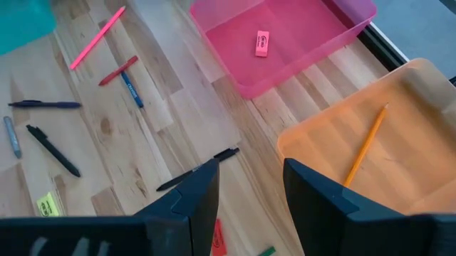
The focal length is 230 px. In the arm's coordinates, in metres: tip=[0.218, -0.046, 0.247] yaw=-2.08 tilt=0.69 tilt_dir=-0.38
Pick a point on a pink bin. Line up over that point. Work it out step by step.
Pink bin: at (286, 43)
Where the gripper would land: (256, 194)
Error right in the image ≈ 0.062 m
Error up in the image ≈ 0.271 m
Image right, in the arm's axes = (cos(yaw), sin(yaw)) = (cos(-2.08), sin(-2.08)) = (-0.487, -0.873)
Image up, in the arm's axes = (-sin(yaw), cos(yaw)) = (0.873, -0.487)
Move = error right * image right + error up * image up = 0.062 * (-0.487, -0.873) + 0.271 * (0.873, -0.487) = (0.206, -0.186) m
New position = tip + move = (0.218, -0.046) + (0.206, -0.186) = (0.424, -0.232) m
Length of the move = sqrt(0.206^2 + (-0.186)^2) = 0.278 m
Lined up already (within 0.02 m)? 0.278 >= 0.02, so no
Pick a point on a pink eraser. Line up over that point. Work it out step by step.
Pink eraser: at (261, 43)
Where the gripper would land: (256, 194)
Error right in the image ≈ 0.017 m
Error up in the image ≈ 0.267 m
Image right, in the arm's axes = (cos(yaw), sin(yaw)) = (cos(-2.08), sin(-2.08)) = (-0.487, -0.873)
Image up, in the arm's axes = (-sin(yaw), cos(yaw)) = (0.873, -0.487)
Move = error right * image right + error up * image up = 0.017 * (-0.487, -0.873) + 0.267 * (0.873, -0.487) = (0.225, -0.145) m
New position = tip + move = (0.218, -0.046) + (0.225, -0.145) = (0.443, -0.191) m
Length of the move = sqrt(0.225^2 + (-0.145)^2) = 0.268 m
Lined up already (within 0.02 m)? 0.268 >= 0.02, so no
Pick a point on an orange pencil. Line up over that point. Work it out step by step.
Orange pencil: at (365, 145)
Where the gripper would land: (256, 194)
Error right in the image ≈ 0.172 m
Error up in the image ≈ 0.074 m
Image right, in the arm's axes = (cos(yaw), sin(yaw)) = (cos(-2.08), sin(-2.08)) = (-0.487, -0.873)
Image up, in the arm's axes = (-sin(yaw), cos(yaw)) = (0.873, -0.487)
Move = error right * image right + error up * image up = 0.172 * (-0.487, -0.873) + 0.074 * (0.873, -0.487) = (-0.019, -0.186) m
New position = tip + move = (0.218, -0.046) + (-0.019, -0.186) = (0.199, -0.232) m
Length of the move = sqrt((-0.019)^2 + (-0.186)^2) = 0.187 m
Lined up already (within 0.02 m)? 0.187 >= 0.02, so no
